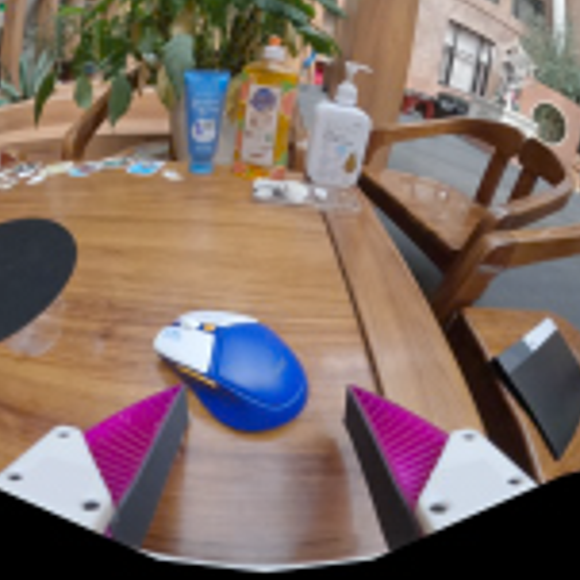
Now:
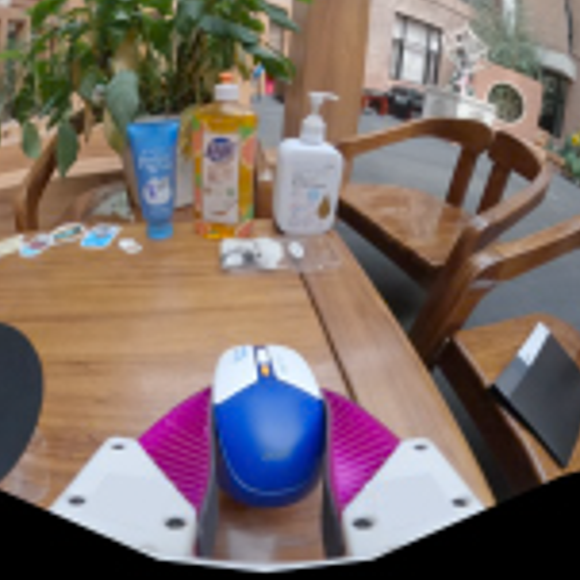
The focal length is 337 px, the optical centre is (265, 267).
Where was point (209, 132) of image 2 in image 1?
[255, 83]
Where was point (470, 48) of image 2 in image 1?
[517, 62]
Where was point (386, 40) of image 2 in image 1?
[437, 45]
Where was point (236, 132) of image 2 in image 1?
[278, 86]
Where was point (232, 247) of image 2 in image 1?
[264, 184]
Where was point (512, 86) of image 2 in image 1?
[556, 108]
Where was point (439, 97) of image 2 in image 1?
[484, 108]
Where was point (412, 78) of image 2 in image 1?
[460, 87]
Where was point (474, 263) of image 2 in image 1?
[486, 241]
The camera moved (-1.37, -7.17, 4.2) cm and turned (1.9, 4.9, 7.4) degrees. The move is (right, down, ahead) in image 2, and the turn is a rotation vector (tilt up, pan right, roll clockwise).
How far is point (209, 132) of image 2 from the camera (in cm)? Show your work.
In image 1: (255, 83)
Lens distortion: too large to triangulate
Estimated depth: about 37.6 cm
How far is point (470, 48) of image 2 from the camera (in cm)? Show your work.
In image 1: (517, 62)
Lens distortion: too large to triangulate
Estimated depth: about 399.1 cm
